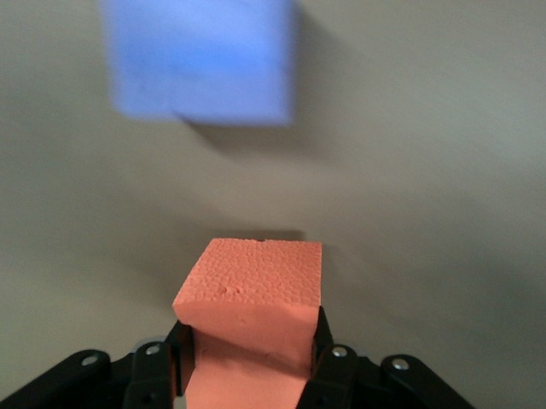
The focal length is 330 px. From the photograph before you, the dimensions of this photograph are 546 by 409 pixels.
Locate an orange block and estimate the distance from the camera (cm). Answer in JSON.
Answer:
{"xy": [252, 290], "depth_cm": 13.3}

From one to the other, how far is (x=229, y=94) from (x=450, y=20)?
111 millimetres

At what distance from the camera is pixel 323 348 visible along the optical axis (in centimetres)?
12.2

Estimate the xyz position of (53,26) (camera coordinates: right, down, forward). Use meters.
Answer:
(-0.116, -0.095, 0.171)

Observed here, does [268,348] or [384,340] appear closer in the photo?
[268,348]

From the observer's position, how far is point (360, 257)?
0.634ft

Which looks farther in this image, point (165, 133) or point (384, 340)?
point (384, 340)

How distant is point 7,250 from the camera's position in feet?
0.697

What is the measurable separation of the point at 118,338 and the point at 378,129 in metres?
0.214

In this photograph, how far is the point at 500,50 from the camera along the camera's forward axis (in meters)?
0.157

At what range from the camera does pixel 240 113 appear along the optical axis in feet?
0.500

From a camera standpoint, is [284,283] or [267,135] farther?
[267,135]

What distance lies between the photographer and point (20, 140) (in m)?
0.190

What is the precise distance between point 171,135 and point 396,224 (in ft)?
0.443

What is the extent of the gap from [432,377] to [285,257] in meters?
0.076

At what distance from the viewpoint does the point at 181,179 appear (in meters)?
0.189

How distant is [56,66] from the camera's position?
0.580 feet

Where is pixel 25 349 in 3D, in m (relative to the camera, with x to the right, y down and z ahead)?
(-0.179, 0.102, 0.235)
